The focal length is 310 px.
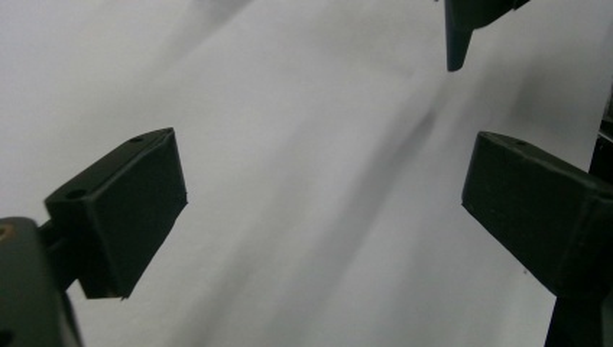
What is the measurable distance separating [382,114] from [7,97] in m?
0.221

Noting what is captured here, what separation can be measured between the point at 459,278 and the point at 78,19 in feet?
0.931

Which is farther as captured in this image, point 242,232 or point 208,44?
point 208,44

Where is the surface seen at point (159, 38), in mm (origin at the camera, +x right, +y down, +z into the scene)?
(-97, -90, 206)

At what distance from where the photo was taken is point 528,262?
2.96 inches

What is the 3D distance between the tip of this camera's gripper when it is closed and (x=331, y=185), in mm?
80

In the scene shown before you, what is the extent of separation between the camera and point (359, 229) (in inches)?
7.04

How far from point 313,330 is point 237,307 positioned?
39 mm

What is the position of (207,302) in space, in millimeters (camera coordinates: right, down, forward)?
(-48, 63, 152)

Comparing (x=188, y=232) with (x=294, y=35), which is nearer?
(x=188, y=232)

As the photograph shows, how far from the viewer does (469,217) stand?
0.634 ft

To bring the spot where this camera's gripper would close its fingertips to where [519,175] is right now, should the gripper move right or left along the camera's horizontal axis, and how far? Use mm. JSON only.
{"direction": "right", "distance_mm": 48}

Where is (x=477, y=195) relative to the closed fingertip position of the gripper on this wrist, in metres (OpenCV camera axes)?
(0.045, 0.011, -0.017)

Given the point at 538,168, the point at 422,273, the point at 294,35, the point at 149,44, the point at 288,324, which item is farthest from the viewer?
the point at 294,35

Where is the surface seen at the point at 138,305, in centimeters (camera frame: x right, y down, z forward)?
(-7.9, 6.2, 14.6)

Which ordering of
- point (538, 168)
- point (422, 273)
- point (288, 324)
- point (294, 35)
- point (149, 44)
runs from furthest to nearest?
1. point (294, 35)
2. point (149, 44)
3. point (422, 273)
4. point (288, 324)
5. point (538, 168)

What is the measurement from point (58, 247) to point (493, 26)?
1.086 ft

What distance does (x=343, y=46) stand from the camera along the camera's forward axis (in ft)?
0.756

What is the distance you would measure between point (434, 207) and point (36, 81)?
24.6cm

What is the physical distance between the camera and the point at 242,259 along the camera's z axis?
0.531 feet

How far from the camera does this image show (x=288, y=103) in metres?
0.203

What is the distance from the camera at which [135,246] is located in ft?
0.234

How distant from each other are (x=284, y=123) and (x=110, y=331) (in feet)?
0.456

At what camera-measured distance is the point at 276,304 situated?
6.16 inches

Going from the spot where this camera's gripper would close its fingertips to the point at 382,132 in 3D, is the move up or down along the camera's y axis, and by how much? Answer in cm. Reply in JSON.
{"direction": "up", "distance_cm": 2.3}

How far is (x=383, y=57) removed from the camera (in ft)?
0.764
